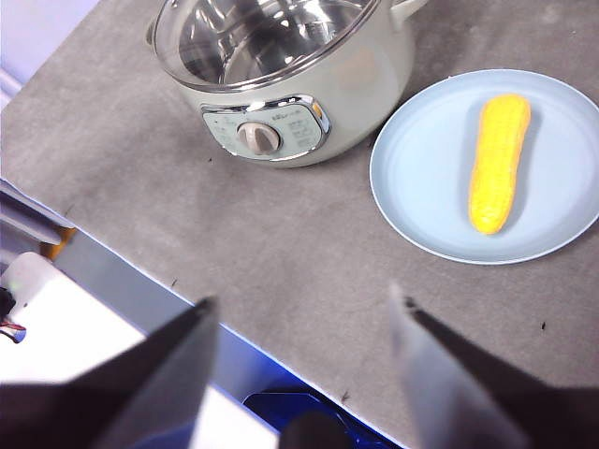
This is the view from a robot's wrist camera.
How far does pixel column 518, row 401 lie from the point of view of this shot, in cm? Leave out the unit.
6.9
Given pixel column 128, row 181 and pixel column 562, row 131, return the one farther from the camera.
pixel column 128, row 181
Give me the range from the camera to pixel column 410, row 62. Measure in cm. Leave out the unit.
41.5
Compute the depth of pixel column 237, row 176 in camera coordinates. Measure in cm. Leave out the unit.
48.3
